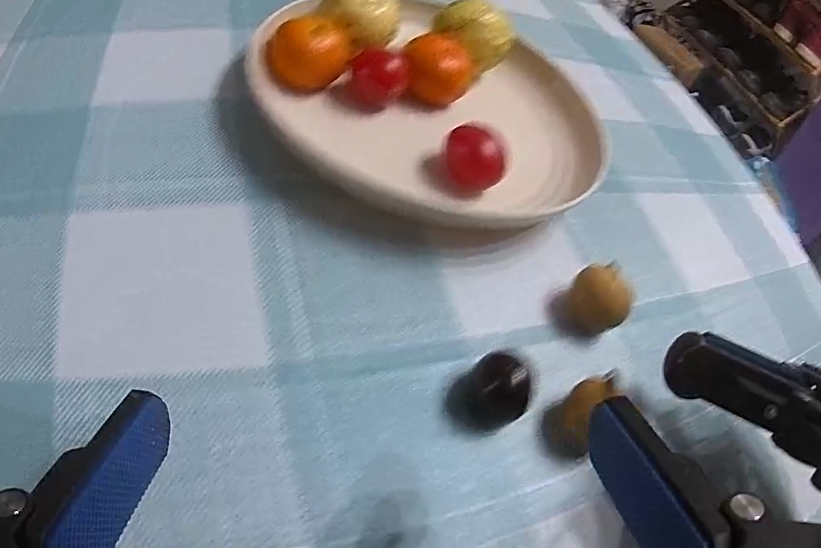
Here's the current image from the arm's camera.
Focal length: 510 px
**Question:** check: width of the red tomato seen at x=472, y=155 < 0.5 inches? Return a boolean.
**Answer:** false

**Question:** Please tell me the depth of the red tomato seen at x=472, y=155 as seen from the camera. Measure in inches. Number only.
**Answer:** 8.7

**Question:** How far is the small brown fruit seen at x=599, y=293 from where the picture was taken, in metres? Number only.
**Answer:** 0.193

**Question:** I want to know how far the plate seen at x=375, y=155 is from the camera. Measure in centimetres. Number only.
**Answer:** 23.6

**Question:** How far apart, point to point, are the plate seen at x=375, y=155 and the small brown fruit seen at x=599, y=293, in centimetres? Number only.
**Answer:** 11.9

